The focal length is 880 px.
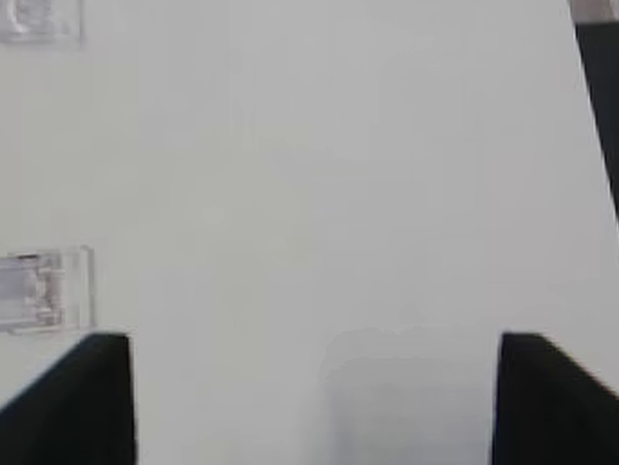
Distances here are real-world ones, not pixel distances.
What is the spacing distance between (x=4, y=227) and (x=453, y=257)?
0.221m

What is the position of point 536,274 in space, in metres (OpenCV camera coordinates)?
(0.117, 0.021, 0.455)

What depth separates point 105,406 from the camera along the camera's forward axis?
4.12 inches

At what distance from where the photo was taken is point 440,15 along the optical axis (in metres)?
0.489

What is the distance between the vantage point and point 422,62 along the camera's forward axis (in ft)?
1.572

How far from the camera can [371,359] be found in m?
0.430

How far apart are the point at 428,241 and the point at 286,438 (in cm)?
12.2

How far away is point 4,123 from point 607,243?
31.4 centimetres

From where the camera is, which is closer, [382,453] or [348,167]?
[382,453]

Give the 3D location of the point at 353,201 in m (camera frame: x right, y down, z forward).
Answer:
(0.023, -0.016, 0.452)

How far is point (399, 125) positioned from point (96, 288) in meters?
0.176

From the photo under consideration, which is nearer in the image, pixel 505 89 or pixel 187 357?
pixel 187 357

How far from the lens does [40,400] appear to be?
9.8cm

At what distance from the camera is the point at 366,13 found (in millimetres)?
483

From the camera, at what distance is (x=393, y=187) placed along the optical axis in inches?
17.99

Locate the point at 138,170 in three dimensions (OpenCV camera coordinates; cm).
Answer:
(-8.5, -3.1, 44.0)

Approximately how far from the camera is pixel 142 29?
1.512ft

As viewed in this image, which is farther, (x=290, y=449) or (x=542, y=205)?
(x=542, y=205)

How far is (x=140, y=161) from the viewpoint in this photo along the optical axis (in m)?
0.441

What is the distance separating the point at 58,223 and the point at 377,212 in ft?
0.517

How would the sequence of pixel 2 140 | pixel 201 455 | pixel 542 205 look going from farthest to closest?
1. pixel 542 205
2. pixel 2 140
3. pixel 201 455

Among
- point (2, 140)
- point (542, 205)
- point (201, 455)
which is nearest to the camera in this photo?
point (201, 455)

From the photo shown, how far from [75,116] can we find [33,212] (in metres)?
0.053
